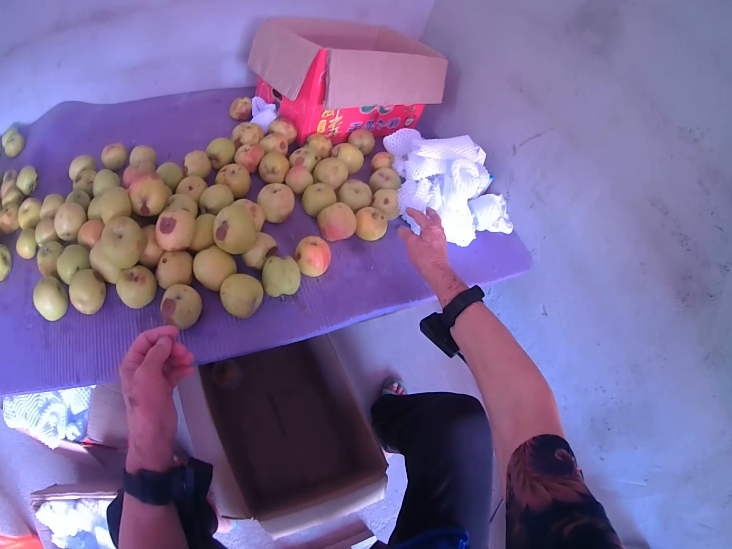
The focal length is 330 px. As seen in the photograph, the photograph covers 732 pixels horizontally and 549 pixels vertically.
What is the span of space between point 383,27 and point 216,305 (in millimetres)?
926

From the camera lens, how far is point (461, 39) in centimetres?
73.9

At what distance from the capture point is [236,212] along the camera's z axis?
42.3 cm

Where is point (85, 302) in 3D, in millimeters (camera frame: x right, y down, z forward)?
(-405, 41, 338)

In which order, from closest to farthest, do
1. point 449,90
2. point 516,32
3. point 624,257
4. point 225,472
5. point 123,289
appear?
1. point 123,289
2. point 225,472
3. point 624,257
4. point 516,32
5. point 449,90

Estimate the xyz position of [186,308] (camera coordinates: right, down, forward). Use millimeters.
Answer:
(-236, 46, 379)

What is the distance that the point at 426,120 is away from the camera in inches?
37.76

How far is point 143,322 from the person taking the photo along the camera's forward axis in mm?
393

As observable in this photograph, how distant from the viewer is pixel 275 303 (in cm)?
47.1

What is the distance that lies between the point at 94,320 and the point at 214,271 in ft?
0.72

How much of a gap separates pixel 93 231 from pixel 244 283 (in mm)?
286

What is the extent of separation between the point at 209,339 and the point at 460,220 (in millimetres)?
513

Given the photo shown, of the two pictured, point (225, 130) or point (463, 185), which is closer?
point (463, 185)

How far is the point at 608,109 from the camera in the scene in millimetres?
463

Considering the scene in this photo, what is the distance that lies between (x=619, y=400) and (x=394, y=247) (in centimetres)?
63.2

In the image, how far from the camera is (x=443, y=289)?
1.431 feet

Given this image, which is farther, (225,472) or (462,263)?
(462,263)

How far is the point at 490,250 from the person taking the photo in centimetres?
69.1

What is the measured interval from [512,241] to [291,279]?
0.55m

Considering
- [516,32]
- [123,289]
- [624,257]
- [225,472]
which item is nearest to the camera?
[123,289]

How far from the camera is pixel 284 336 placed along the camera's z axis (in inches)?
17.74

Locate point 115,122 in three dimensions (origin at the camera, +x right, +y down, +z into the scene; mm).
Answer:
(-652, -398, 588)
